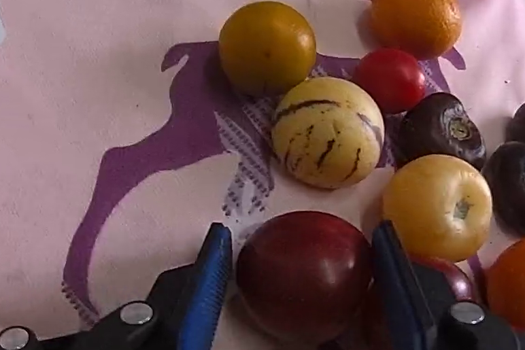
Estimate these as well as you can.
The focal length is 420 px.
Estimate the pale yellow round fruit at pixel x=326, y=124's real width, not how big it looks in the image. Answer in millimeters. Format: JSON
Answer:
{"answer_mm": 39}
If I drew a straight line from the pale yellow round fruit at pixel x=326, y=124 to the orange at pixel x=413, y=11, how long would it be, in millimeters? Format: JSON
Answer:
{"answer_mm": 83}
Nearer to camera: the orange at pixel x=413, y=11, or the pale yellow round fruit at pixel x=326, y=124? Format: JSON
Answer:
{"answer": "pale yellow round fruit"}
